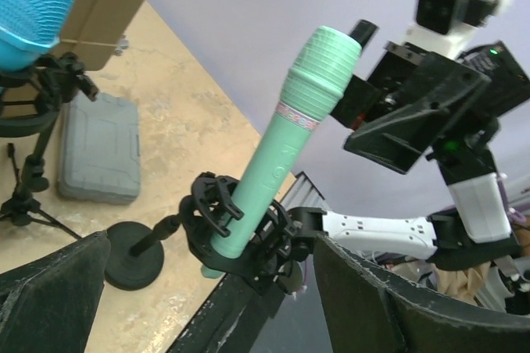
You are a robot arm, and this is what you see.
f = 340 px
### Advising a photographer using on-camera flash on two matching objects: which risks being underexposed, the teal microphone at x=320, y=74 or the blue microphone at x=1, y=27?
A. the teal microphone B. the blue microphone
A. the teal microphone

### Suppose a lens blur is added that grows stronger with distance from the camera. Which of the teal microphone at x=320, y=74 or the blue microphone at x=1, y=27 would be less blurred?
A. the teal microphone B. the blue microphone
B. the blue microphone

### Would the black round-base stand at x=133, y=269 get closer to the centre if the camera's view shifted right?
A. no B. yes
A. no

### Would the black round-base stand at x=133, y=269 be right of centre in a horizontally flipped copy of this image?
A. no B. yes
B. yes

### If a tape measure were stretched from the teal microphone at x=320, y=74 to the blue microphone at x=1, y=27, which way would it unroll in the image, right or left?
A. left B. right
A. left

